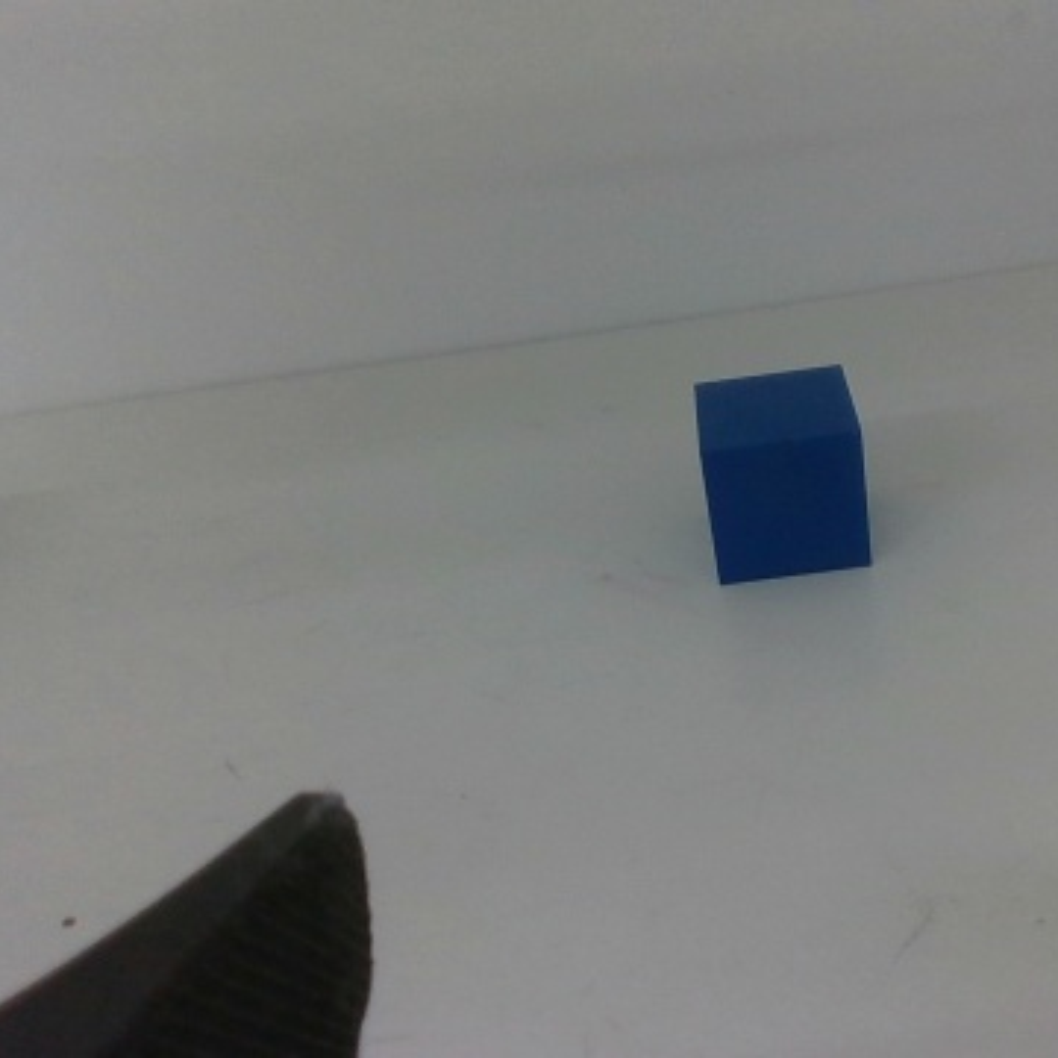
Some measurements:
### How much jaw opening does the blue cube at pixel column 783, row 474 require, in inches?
Roughly 2.0 in.

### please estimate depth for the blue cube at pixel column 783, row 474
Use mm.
Roughly 414 mm.

